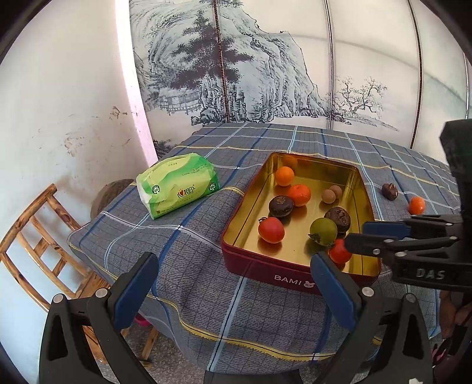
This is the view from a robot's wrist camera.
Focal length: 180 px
Question: Two claims: the green fruit @ [323, 229] is to the left of the green packet @ [177, 180], or the green fruit @ [323, 229] is to the right of the green packet @ [177, 180], from the camera's view. Which direction appears in the true claim: left or right?
Answer: Right.

Question: If this photo were printed on thin paper and held up to a light, would the green packet @ [177, 180] look to the left or right of the green fruit @ [323, 229] when seen from the front?
Answer: Left.

Question: If told to leave out the narrower object, which of the dark fruit @ [280, 206] or the green packet @ [177, 180] would you keep?
Answer: The green packet.

Question: Suppose the orange @ [284, 175] and the green fruit @ [323, 229] traded spots. Would the orange @ [284, 175] then be farther from the camera than the green fruit @ [323, 229]?
Answer: No.

